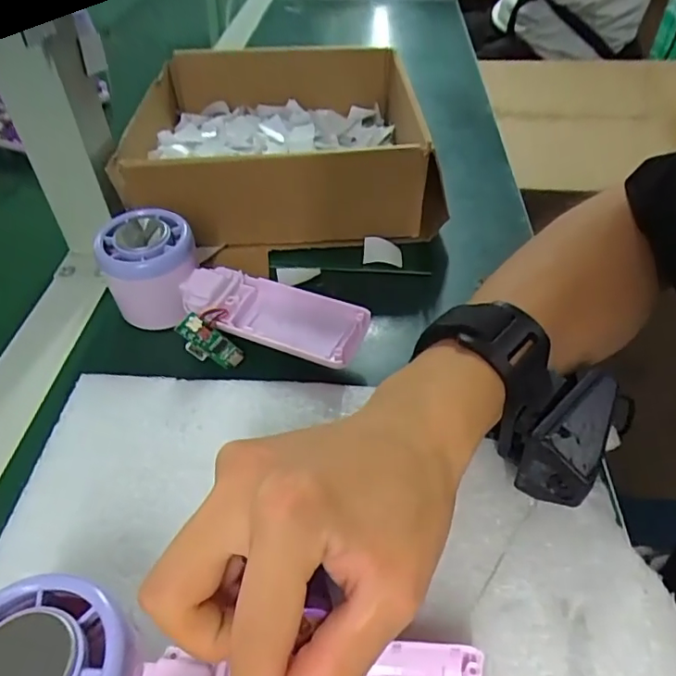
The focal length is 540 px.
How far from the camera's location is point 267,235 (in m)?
0.390

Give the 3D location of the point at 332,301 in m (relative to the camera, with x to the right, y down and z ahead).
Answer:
(-0.003, -0.021, 0.316)

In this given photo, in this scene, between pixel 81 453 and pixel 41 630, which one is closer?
pixel 41 630

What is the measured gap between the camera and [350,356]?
0.294m

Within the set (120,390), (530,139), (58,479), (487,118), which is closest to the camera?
(58,479)

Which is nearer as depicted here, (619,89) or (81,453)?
(81,453)

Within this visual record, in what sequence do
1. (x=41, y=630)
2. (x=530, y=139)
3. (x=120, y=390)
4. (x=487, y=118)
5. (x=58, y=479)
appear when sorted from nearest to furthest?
(x=41, y=630) → (x=58, y=479) → (x=120, y=390) → (x=487, y=118) → (x=530, y=139)

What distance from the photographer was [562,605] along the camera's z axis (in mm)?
216

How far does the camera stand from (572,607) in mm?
215

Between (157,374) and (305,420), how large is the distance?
90 millimetres

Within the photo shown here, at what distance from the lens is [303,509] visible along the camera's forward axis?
15.8cm

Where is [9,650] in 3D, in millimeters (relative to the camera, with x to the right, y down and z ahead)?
(-97, 92, 161)

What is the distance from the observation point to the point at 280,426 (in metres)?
0.277

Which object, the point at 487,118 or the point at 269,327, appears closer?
the point at 269,327

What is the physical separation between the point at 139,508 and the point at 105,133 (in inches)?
10.01

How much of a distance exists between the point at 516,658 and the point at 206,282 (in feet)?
0.799

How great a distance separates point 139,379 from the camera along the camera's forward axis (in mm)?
300

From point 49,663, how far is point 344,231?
0.989 feet

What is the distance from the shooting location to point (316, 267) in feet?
1.247

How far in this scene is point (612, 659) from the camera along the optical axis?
20.2 cm

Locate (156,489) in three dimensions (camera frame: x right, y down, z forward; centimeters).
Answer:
(-8.6, 7.1, 25.6)

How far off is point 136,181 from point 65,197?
0.061 m

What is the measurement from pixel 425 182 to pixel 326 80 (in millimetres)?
228
